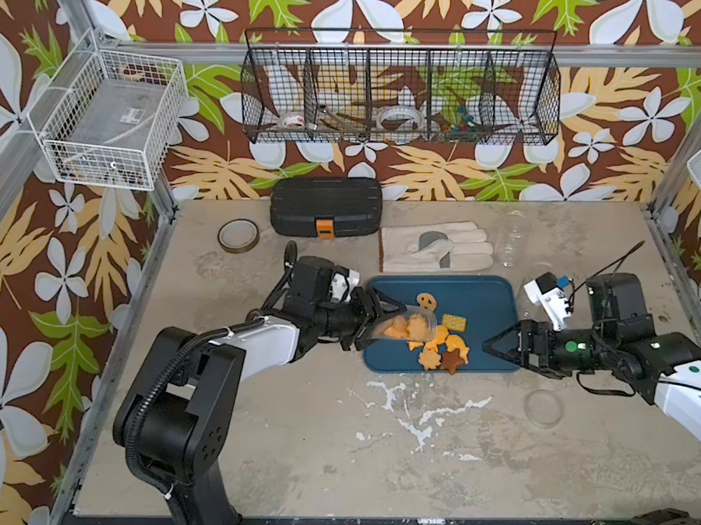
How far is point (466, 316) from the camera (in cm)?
102.6
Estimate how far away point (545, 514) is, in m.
0.812
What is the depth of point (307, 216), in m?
1.132
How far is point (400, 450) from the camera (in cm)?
87.6
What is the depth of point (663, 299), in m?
1.075
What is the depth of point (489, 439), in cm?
88.6
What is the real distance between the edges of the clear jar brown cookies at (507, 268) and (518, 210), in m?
0.141
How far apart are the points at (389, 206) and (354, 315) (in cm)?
45.6
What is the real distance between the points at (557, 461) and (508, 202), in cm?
62.8
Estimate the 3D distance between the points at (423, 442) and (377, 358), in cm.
17.4
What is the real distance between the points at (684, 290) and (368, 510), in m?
0.827
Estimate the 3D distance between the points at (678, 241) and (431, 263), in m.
0.605
